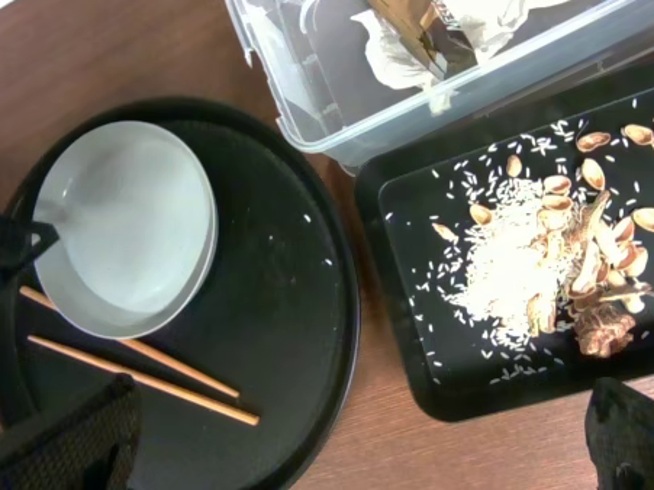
What's the depth of the thin wooden chopstick seen at (77,354) in this frame, in millimetres?
421 millimeters

How far forward, along the gripper's axis, is the bowl seen at (125,200) from the tips of the jaws, in millimetres?
323 millimeters

Lateral offset, tool tip to the bowl seen at (125,200), in millimetres?
left: 216 millimeters

right shift needed to reach the thin wooden chopstick seen at (77,354)? Answer yes or no.
no

